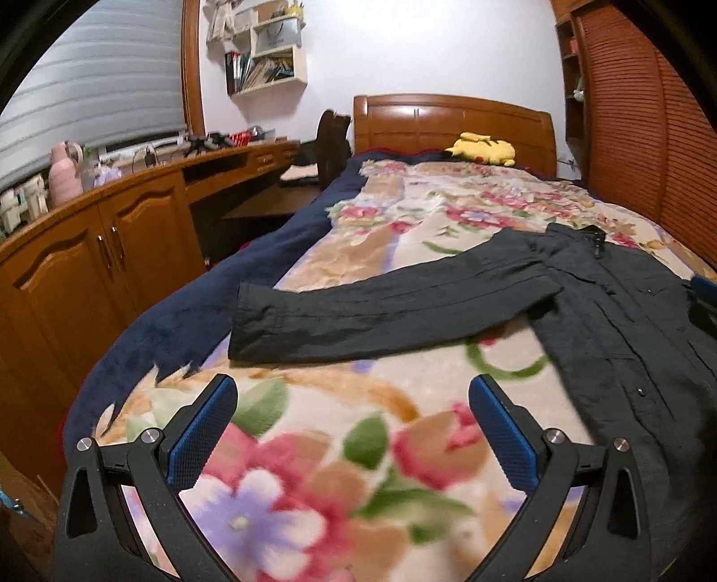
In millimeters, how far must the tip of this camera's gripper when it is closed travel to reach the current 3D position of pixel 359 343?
118

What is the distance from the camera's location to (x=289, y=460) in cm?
15.7

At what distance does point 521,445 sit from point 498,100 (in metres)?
2.01

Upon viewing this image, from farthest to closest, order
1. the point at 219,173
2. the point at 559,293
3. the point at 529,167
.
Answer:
the point at 529,167
the point at 219,173
the point at 559,293

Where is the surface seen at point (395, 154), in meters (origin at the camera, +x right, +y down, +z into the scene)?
(0.264, -0.827, 1.419)

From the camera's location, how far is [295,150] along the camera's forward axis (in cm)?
162.0

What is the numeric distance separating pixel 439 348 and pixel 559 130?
206.6cm

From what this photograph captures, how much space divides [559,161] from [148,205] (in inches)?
89.53

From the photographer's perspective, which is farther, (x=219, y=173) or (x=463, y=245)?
(x=219, y=173)

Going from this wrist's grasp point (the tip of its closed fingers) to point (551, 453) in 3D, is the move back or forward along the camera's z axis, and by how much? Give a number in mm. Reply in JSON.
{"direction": "back", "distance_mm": 77}

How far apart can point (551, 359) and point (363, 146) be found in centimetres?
171.2

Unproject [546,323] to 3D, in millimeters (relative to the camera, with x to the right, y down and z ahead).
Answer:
(212, 26, 244)

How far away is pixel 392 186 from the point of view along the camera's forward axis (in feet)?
3.21

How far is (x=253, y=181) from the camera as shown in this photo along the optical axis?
4.362 feet

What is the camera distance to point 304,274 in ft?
1.30

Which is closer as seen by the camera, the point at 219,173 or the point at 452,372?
the point at 452,372

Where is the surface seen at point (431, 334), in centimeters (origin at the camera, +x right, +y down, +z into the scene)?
(7.7, 3.3, 25.1)

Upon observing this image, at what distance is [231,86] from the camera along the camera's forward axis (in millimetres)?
1329

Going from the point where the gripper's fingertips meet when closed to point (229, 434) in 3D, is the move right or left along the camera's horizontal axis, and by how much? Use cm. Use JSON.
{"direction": "left", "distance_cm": 8.7}

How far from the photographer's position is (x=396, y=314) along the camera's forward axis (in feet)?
0.89

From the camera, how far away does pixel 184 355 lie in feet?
0.77

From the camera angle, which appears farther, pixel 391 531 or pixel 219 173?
pixel 219 173

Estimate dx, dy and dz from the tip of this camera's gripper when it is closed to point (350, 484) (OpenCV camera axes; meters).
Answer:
(0.001, 0.077, 0.010)

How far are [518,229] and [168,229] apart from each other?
1002 millimetres

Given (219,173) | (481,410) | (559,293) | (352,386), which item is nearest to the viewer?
(481,410)

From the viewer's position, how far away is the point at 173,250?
0.78 m

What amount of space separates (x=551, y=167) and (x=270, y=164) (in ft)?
5.90
